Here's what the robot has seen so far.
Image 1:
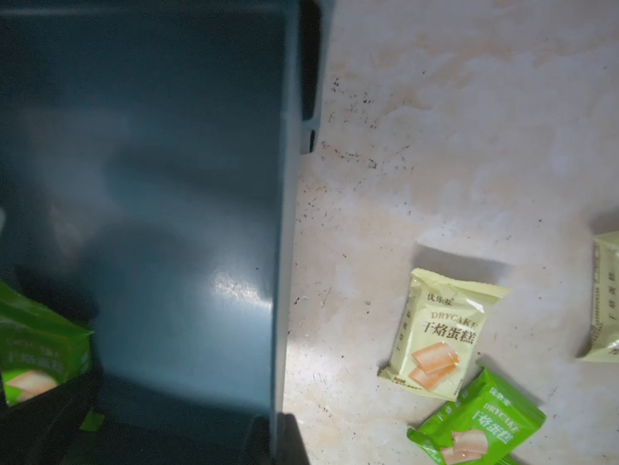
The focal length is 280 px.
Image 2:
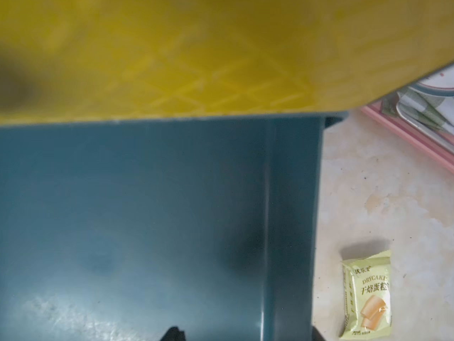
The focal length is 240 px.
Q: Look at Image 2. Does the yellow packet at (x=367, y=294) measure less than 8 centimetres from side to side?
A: yes
